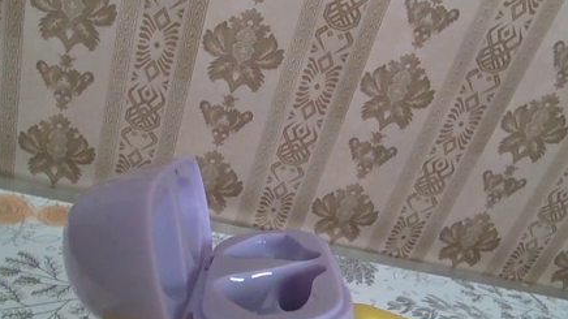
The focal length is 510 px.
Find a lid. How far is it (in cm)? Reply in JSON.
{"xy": [137, 235], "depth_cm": 6.3}
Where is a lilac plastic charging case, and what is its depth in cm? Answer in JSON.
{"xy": [267, 302], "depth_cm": 7.2}
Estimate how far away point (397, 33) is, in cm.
42.7
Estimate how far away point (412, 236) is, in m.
0.53
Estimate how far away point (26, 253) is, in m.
0.38
